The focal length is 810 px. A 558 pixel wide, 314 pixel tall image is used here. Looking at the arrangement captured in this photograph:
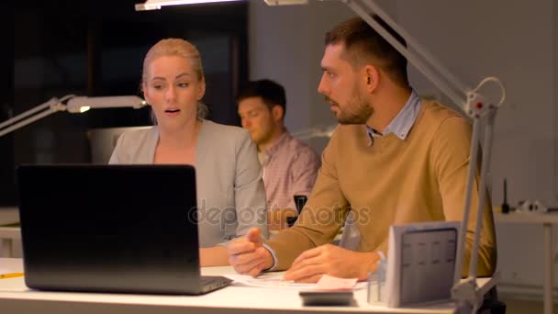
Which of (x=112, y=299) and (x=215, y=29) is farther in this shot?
(x=215, y=29)

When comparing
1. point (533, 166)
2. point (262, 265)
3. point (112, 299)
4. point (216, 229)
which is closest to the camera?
point (112, 299)

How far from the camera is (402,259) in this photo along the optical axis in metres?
1.66

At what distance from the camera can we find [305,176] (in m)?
4.67

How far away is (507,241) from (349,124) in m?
3.80

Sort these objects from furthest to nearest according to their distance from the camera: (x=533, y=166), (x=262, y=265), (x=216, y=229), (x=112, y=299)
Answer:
(x=533, y=166)
(x=216, y=229)
(x=262, y=265)
(x=112, y=299)

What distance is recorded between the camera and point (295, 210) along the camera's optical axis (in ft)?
13.5

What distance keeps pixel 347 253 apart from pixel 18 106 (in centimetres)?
444

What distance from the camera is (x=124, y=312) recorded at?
1.71 m

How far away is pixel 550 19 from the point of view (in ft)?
18.7

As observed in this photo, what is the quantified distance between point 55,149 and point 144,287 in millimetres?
4586

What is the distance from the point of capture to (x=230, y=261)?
2.19m

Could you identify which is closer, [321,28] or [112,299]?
[112,299]

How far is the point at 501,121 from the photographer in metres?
5.90

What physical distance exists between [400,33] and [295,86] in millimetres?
4730

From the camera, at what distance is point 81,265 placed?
70.8 inches

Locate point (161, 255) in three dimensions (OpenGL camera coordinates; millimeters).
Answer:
(-248, -209, -1722)

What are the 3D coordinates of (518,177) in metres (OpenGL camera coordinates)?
(1.73, -0.15, -5.88)

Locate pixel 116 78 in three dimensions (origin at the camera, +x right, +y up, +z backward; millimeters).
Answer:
(-1298, 625, -6484)

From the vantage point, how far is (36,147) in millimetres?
6000

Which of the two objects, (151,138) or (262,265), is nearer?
(262,265)

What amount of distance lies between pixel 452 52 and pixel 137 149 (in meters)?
3.87

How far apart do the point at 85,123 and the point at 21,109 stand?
1.72 ft
